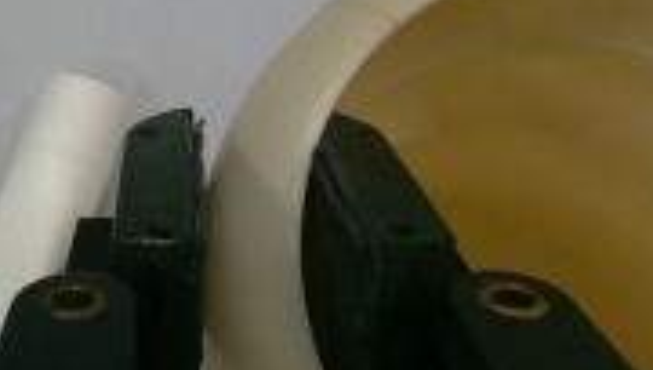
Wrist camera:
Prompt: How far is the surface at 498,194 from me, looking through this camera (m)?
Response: 0.17

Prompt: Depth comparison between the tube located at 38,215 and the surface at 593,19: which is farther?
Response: tube located at 38,215

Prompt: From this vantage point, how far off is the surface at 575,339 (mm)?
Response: 70

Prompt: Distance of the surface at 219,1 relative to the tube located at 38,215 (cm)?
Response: 9

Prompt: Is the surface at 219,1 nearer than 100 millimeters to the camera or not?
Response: No

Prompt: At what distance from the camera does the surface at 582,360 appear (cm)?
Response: 7

